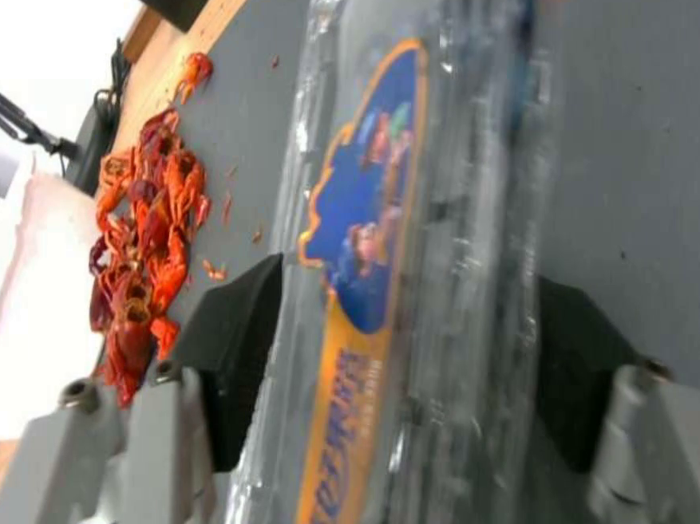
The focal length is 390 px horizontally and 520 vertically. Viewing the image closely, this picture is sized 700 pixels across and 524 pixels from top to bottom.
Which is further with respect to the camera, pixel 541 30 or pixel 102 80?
pixel 102 80

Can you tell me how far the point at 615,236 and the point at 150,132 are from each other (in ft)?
1.222

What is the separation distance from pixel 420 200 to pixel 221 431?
7.6 cm

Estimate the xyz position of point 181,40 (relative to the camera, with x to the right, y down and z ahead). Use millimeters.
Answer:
(-198, -196, 455)

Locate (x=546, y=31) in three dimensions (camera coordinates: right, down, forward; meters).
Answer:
(0.069, -0.061, 0.134)

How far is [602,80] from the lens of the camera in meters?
0.119

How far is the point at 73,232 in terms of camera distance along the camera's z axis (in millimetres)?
360

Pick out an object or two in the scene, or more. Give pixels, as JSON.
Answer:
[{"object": "takeout container", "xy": [449, 217]}]

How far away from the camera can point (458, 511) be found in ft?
0.380

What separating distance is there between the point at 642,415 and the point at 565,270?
0.044 meters

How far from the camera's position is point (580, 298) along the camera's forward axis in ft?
0.324

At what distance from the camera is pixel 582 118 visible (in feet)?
0.394

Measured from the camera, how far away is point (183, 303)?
0.277 metres

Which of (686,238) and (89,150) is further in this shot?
(89,150)

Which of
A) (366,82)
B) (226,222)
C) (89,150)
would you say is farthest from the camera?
(89,150)

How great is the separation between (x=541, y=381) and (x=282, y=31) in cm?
25.2

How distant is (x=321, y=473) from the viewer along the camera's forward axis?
0.403ft

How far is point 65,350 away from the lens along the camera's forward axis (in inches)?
13.56
